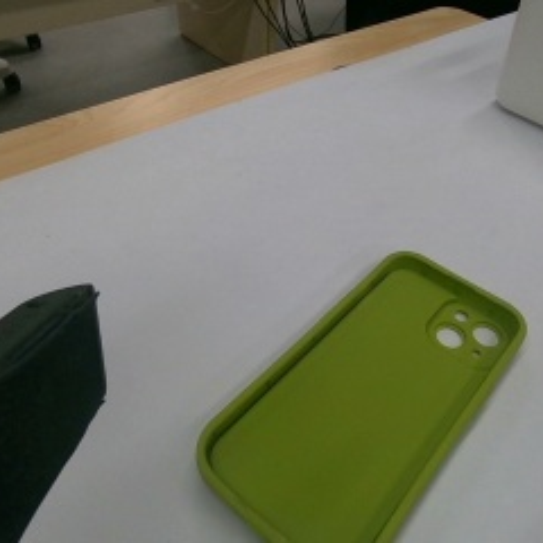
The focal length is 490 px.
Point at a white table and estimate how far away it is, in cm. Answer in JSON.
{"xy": [182, 204], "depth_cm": 30.0}
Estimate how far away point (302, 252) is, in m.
0.275
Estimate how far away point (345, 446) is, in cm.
19.5
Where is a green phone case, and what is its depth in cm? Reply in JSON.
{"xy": [363, 403], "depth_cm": 20.8}
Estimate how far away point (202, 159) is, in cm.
33.5
